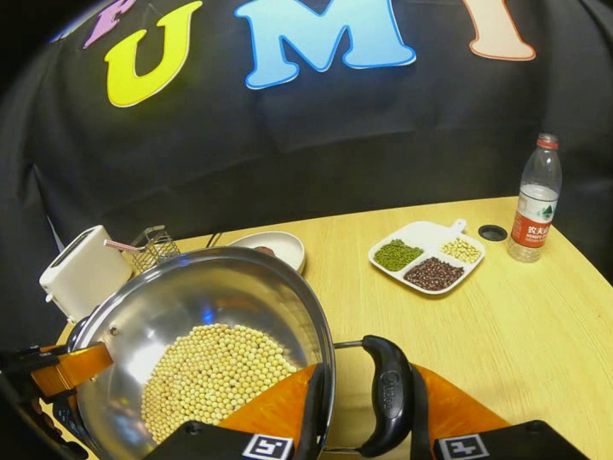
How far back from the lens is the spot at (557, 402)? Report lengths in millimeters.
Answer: 126
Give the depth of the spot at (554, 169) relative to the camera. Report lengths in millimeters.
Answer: 234
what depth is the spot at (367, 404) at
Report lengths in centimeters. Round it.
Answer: 21
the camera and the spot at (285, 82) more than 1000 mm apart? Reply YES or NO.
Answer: NO
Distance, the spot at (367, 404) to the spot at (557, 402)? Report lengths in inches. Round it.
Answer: 8
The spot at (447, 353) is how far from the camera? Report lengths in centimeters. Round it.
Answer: 24
